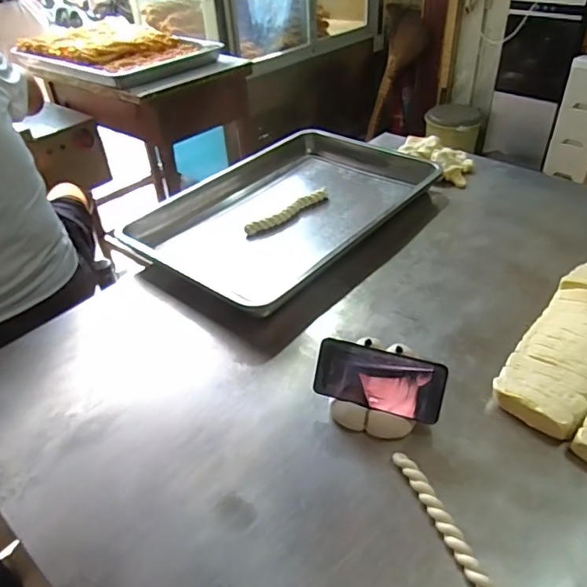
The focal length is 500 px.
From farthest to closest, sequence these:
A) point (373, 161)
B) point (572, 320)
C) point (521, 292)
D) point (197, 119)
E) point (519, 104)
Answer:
1. point (519, 104)
2. point (197, 119)
3. point (373, 161)
4. point (521, 292)
5. point (572, 320)

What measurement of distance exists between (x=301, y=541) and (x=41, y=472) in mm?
350

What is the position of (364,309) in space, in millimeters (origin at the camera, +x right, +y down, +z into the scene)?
(121, 26, 842)

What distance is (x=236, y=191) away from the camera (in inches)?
46.95

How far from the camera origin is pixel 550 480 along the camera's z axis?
22.52 inches

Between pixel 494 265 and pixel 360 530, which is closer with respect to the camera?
pixel 360 530

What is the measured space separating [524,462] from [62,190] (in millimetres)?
1498

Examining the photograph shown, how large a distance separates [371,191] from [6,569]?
1.288 metres

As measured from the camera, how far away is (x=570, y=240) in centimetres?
92.8

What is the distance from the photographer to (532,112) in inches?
91.71

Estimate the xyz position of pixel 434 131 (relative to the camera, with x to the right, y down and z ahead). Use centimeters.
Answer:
(70.9, -81.4, 249.7)

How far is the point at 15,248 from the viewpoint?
3.374 ft

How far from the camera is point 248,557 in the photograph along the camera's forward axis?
0.530 meters

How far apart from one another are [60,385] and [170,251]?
1.111ft

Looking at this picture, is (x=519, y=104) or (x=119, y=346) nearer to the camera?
(x=119, y=346)

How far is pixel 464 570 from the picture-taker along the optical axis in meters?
0.495

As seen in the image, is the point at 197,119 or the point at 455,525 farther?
the point at 197,119

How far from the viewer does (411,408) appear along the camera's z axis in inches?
24.53

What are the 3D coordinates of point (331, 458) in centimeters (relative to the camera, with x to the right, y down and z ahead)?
(4.7, 20.5, 61.7)

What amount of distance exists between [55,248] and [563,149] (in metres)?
2.039

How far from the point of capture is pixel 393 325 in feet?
2.643

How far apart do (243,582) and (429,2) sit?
8.715 ft

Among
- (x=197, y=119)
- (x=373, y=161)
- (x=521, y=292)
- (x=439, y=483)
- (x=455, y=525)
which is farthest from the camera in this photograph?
(x=197, y=119)
